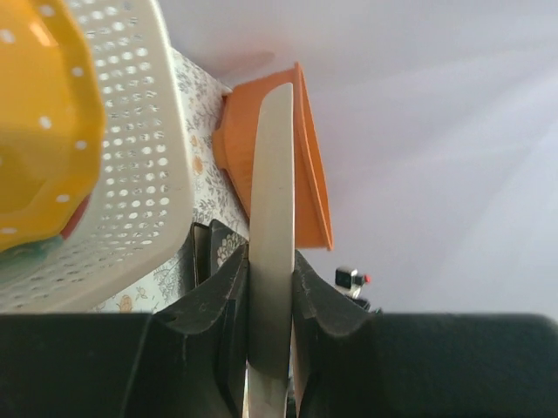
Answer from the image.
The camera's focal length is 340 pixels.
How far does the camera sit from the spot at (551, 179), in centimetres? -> 84.5 cm or so.
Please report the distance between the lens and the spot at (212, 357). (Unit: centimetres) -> It's 4.8 cm away.
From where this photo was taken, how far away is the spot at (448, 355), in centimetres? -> The camera is 3.1 cm from the spot at (448, 355).
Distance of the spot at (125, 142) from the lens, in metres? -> Approximately 0.293 m.
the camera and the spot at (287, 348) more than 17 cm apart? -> No.
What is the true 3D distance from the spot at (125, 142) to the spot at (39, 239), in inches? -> Just about 5.2 in.
